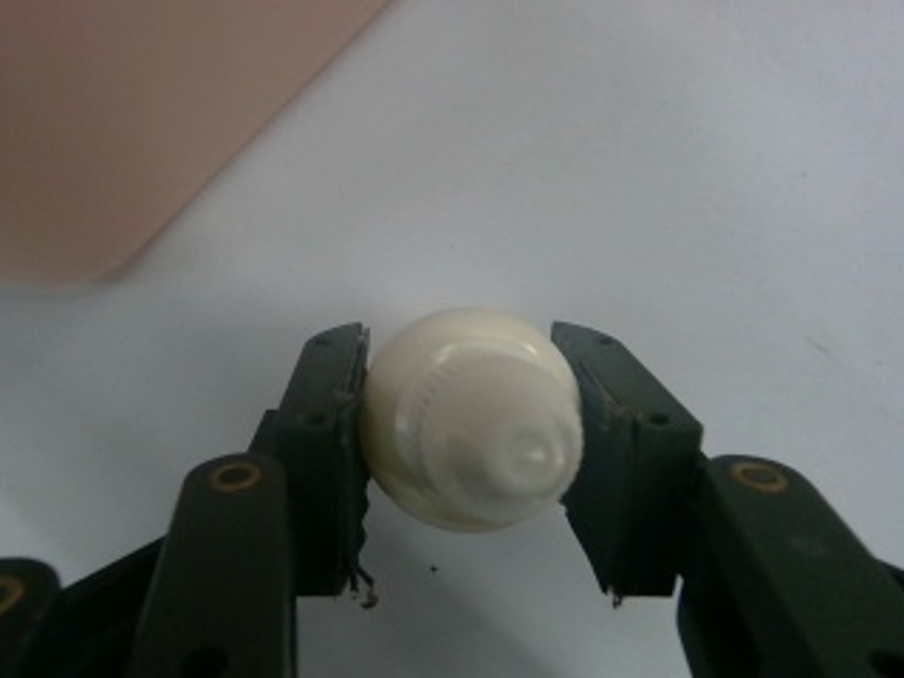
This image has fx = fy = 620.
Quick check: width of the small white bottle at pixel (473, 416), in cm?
2.9 centimeters

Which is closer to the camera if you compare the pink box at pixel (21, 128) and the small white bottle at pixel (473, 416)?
the small white bottle

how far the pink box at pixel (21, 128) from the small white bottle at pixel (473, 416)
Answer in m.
0.122 meters

